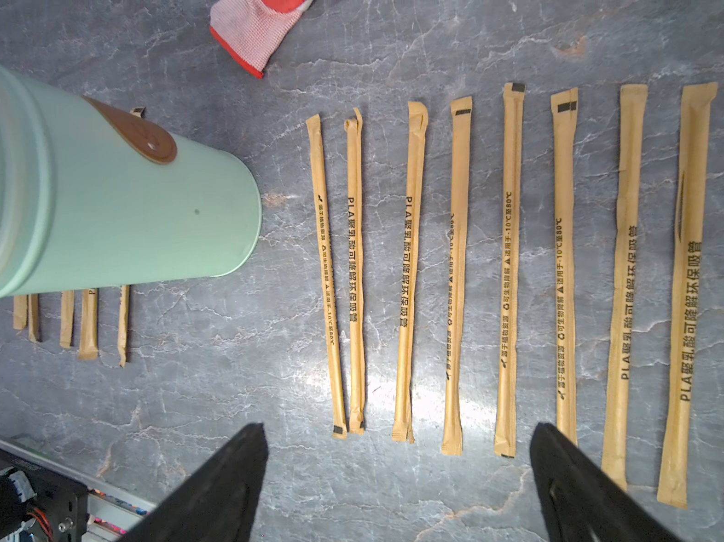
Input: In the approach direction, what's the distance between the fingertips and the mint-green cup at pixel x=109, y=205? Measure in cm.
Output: 9.1
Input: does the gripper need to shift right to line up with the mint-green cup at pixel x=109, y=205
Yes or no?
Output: no
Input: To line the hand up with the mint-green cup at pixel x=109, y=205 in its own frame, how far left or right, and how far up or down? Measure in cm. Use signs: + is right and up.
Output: -14.7, 4.4
